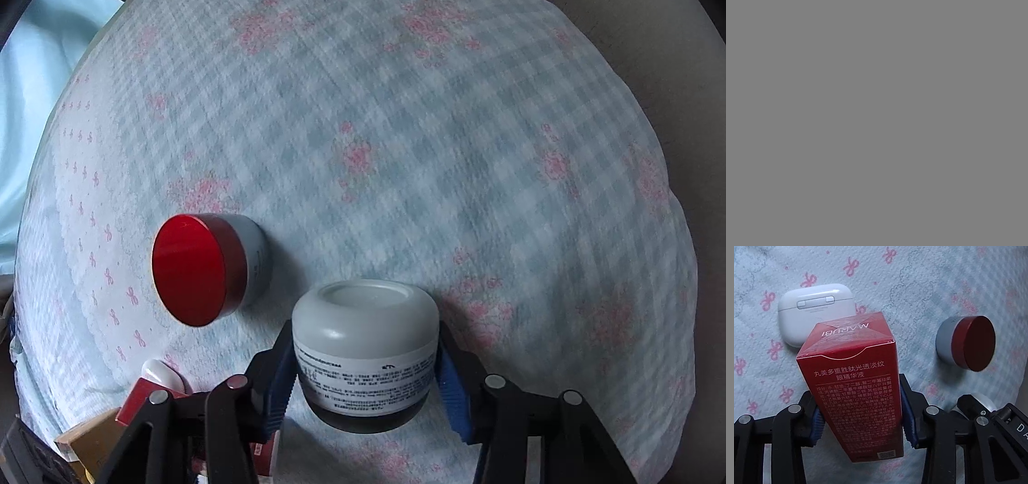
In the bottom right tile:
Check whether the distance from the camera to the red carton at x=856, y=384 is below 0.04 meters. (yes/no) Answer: no
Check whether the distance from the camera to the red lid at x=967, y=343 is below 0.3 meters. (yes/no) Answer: yes
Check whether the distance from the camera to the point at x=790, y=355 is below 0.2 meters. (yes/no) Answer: yes
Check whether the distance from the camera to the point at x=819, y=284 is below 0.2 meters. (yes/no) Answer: yes
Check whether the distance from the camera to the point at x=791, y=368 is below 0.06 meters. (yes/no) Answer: no
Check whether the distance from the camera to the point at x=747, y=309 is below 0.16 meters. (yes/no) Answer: yes
